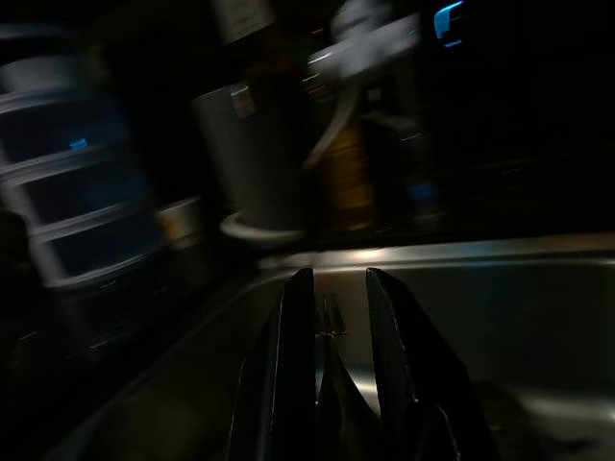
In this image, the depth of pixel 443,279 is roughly 437 mm.
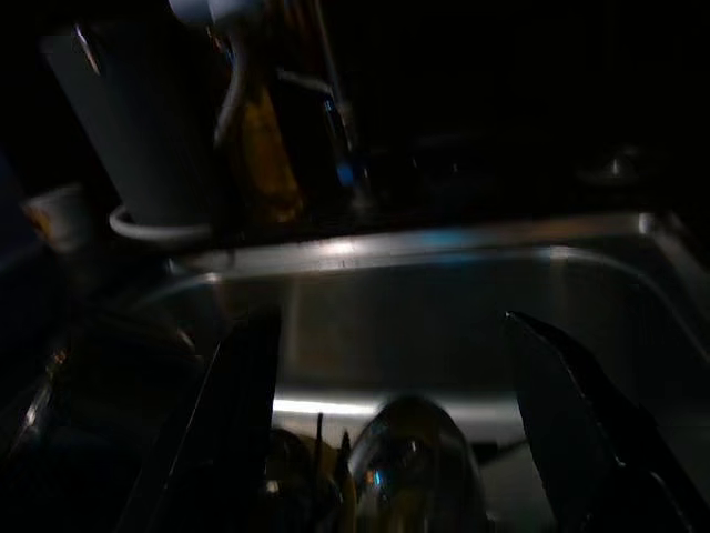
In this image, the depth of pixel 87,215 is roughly 615 mm.
